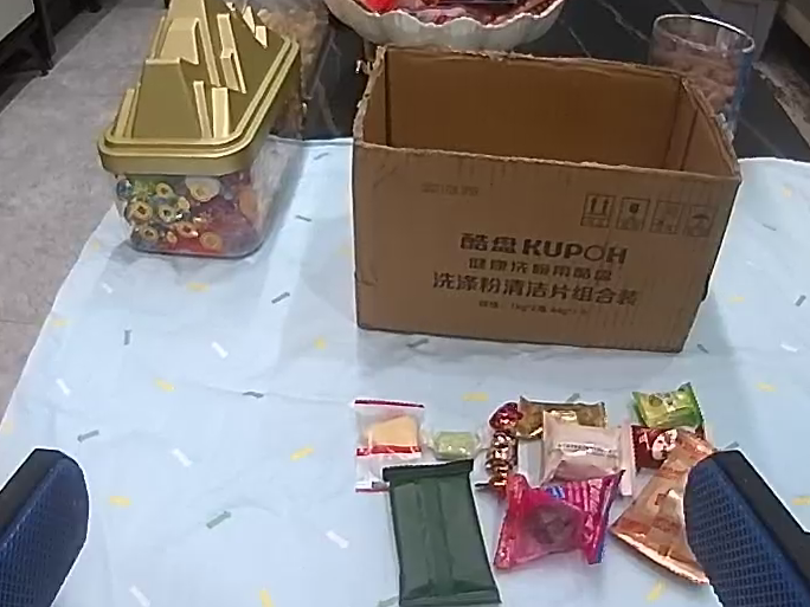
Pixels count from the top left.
Prompt: What's the actual width across the cardboard box seen at x=528, y=200 (millimetres)?
Response: Approx. 229 millimetres.

Prompt: How far is the cardboard box seen at x=528, y=200 to the cloth seen at x=232, y=580 (millimetres)?
Response: Approx. 274 millimetres.

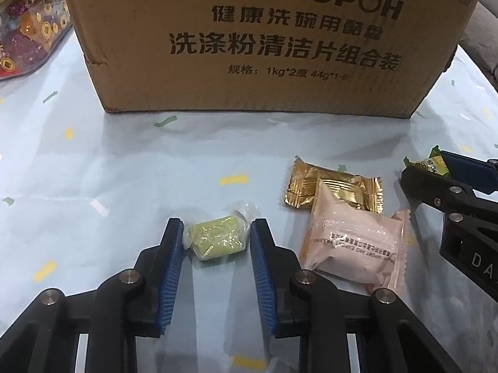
Prompt: What's the actual width across the pale green snack seen at x=221, y=237 (millimetres)?
Response: Approx. 17 millimetres.

Prompt: How far is the pale green snack seen at x=221, y=237 to the gold-wrapped candy seen at x=360, y=191 (millimetres)?
Response: Approx. 83 millimetres.

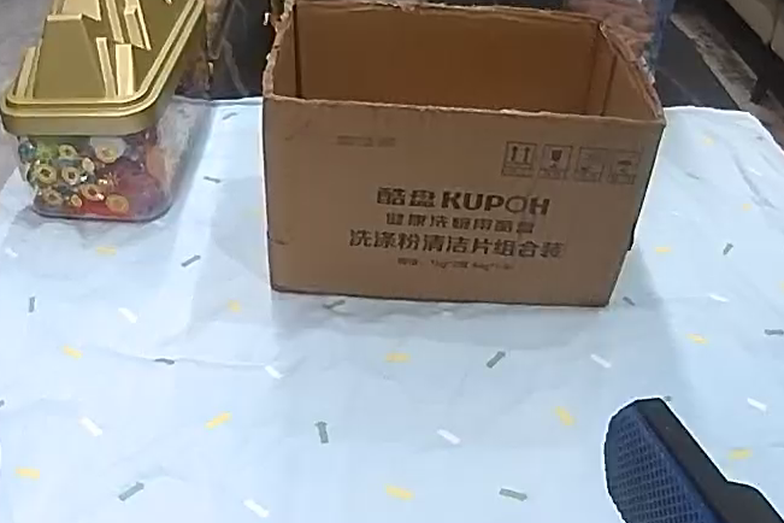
Prompt: How far is the cardboard box seen at x=440, y=150 to the gold lid seen at x=118, y=29 (millimetres)?
Response: Approx. 263 millimetres.

